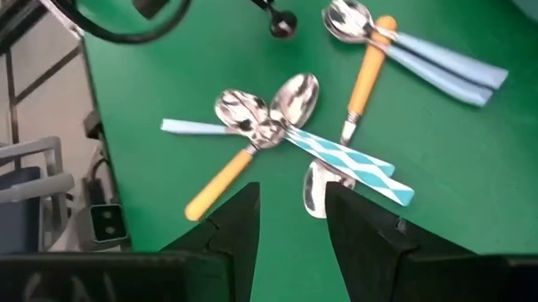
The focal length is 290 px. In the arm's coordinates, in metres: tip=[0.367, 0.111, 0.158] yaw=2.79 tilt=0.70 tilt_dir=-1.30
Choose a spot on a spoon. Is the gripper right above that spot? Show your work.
Spoon: at (481, 73)
Going straight down, the gripper lands at: (358, 197)
Offset right in the picture ≈ 0.098 m
Offset up in the picture ≈ 0.093 m
Picture right, in the arm's axes = (cos(yaw), sin(yaw)) = (cos(2.79), sin(2.79)) = (-0.939, 0.344)
Picture up, in the arm's axes = (-sin(yaw), cos(yaw)) = (-0.344, -0.939)
Move = offset right * picture right + offset up * picture up = 0.098 * (-0.939, 0.344) + 0.093 * (-0.344, -0.939) = (-0.124, -0.054) m
Goal = tip + move = (0.367, 0.111) + (-0.124, -0.054) = (0.243, 0.057) m
Distance to move = sqrt((-0.124)^2 + (-0.054)^2) = 0.135 m
Lined up (within 0.02 m)? 0.135 >= 0.02, so no
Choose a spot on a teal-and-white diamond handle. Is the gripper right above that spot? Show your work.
Teal-and-white diamond handle: at (358, 165)
Going straight down, the gripper lands at: (358, 197)
Offset right in the picture ≈ 0.004 m
Offset up in the picture ≈ 0.027 m
Picture right, in the arm's axes = (cos(yaw), sin(yaw)) = (cos(2.79), sin(2.79)) = (-0.939, 0.344)
Picture up, in the arm's axes = (-sin(yaw), cos(yaw)) = (-0.344, -0.939)
Move = offset right * picture right + offset up * picture up = 0.004 * (-0.939, 0.344) + 0.027 * (-0.344, -0.939) = (-0.013, -0.024) m
Goal = tip + move = (0.367, 0.111) + (-0.013, -0.024) = (0.354, 0.087) m
Distance to move = sqrt((-0.013)^2 + (-0.024)^2) = 0.027 m
Lined up (within 0.02 m)? 0.027 >= 0.02, so no
